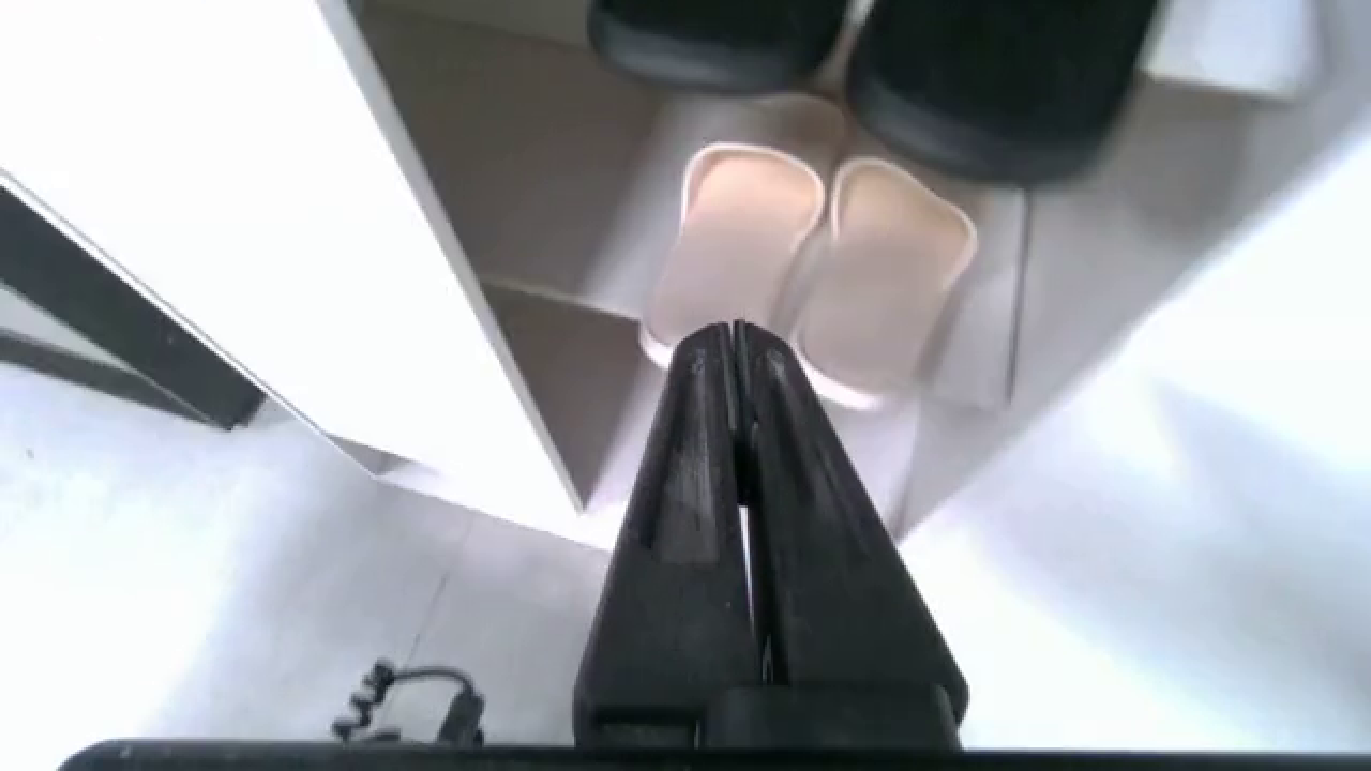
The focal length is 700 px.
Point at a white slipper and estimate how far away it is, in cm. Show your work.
Location: (755, 191)
Opposite edges: (681, 215), (801, 249)
Size in the image = sqrt((801 - 681)**2 + (249 - 215)**2) = 125 px
True size ~ 8.2 cm
Depth = focal length * true size / size in the image = 700 * 8.2 / 125 = 45.9 cm
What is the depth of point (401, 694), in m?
0.729
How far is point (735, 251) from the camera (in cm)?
45.3
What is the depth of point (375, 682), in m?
0.722
